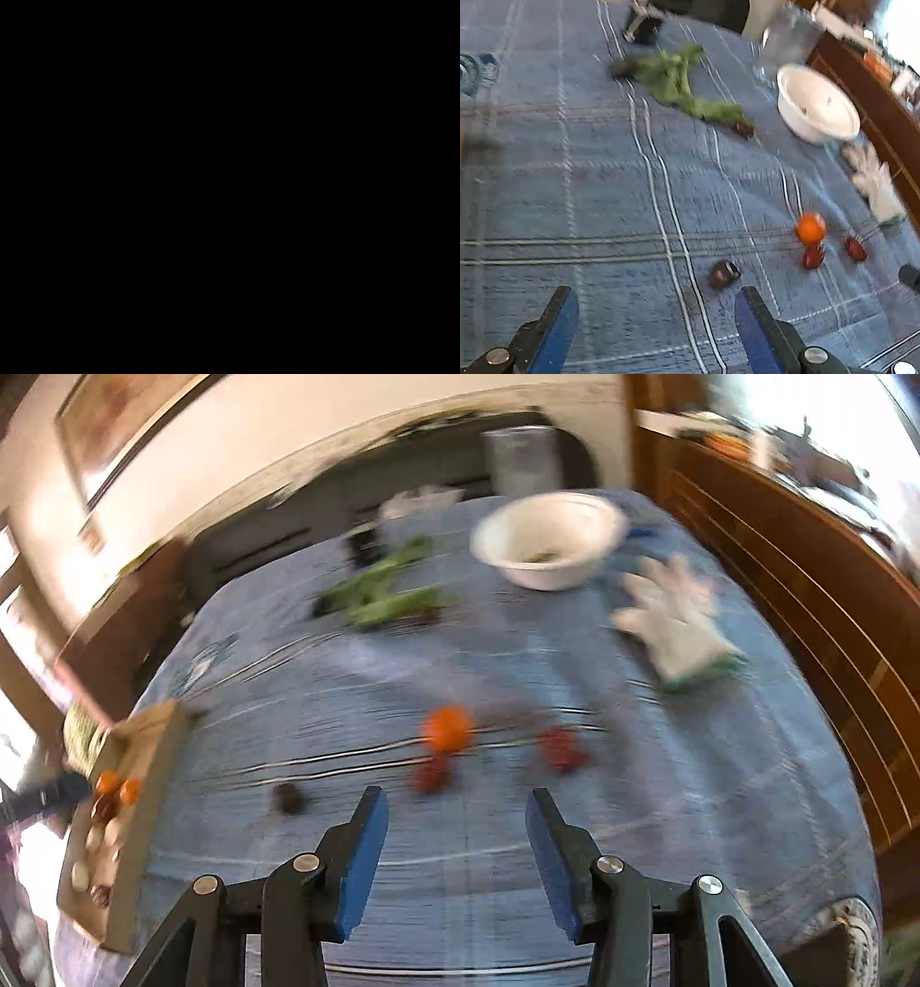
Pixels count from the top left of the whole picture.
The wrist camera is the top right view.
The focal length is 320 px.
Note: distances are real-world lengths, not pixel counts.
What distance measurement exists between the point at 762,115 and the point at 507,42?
36.7 cm

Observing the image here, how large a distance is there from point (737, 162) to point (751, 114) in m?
0.125

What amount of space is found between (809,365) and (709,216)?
0.698ft

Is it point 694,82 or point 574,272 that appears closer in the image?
point 574,272

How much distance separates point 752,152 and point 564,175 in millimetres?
200

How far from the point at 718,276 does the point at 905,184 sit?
70.4 centimetres

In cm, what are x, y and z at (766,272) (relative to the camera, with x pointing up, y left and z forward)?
(-7.3, -6.8, 26.7)

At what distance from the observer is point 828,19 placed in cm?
93.8

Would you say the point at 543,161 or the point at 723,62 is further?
the point at 723,62

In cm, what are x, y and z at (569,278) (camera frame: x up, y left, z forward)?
(-6.1, 7.9, 19.6)

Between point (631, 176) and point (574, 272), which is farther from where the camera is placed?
point (631, 176)

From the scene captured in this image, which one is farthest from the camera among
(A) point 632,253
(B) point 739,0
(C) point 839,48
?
(B) point 739,0

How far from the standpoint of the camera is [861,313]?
28.0cm

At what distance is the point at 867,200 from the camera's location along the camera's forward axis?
1.361 ft

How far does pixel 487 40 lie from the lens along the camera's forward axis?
33.1 cm

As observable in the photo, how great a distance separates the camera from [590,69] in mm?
360

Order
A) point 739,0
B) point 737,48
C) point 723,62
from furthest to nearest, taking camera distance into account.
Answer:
point 739,0 → point 737,48 → point 723,62

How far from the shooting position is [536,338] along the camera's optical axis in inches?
2.87

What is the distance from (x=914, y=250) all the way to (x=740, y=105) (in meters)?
0.341

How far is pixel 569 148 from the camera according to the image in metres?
0.264

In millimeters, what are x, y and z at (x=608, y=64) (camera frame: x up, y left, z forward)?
(160, 101, 382)

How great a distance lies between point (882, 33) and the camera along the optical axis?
3.240 feet

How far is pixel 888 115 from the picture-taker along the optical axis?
0.736 m
